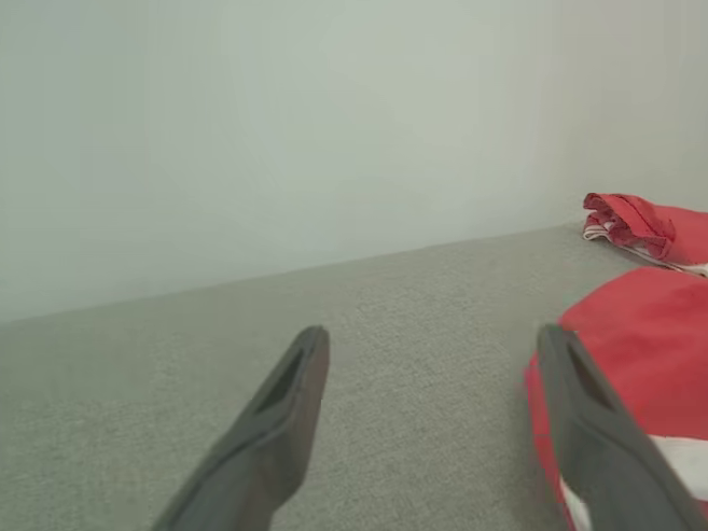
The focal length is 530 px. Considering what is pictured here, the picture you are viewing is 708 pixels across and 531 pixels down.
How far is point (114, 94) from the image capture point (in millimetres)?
465

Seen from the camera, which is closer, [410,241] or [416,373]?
[416,373]

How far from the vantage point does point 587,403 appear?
8.6 cm

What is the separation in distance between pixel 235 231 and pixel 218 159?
7.1 centimetres

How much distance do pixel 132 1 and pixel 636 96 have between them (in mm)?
607

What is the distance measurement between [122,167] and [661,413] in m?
0.46

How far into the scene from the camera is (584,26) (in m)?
0.62

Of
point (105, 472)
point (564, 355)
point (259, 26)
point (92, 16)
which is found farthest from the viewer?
point (259, 26)

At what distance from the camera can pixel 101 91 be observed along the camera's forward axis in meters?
0.46

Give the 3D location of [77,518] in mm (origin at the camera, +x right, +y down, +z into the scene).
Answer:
(-105, 96, 199)

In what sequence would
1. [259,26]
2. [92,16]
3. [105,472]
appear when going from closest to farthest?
[105,472] < [92,16] < [259,26]

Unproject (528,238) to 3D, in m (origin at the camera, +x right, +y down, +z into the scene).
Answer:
(0.163, -0.026, 0.480)

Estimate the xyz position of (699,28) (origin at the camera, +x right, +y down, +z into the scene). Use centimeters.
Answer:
(47.4, -33.0, 69.0)

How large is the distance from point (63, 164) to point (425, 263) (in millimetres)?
309

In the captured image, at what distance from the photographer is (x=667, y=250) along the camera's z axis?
0.40 meters

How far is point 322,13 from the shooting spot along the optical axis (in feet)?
1.66

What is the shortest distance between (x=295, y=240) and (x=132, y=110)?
18.9 cm

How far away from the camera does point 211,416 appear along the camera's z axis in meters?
0.25

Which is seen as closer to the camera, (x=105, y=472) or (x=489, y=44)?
(x=105, y=472)

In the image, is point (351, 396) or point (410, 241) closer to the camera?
point (351, 396)

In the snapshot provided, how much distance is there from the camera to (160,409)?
0.829 ft

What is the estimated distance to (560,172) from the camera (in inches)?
27.22

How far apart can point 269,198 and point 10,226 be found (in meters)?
0.22
